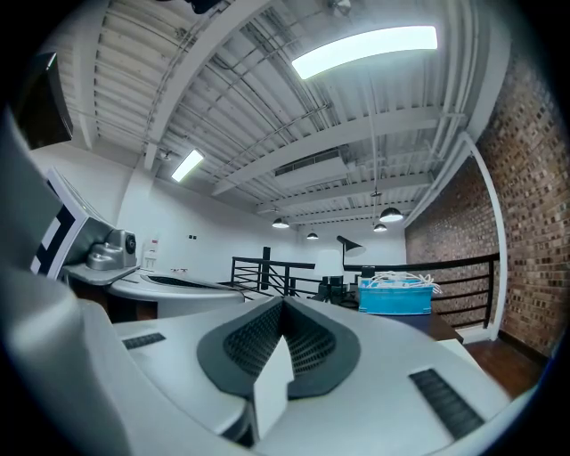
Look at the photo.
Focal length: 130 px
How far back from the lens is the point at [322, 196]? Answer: 3.42 metres
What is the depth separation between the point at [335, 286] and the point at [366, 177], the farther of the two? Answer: 1.70 metres
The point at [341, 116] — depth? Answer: 1.44 metres
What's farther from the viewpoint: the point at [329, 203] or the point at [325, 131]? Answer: The point at [329, 203]
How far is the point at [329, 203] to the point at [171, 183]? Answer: 4.43 metres
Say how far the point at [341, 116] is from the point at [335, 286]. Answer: 2.07 metres
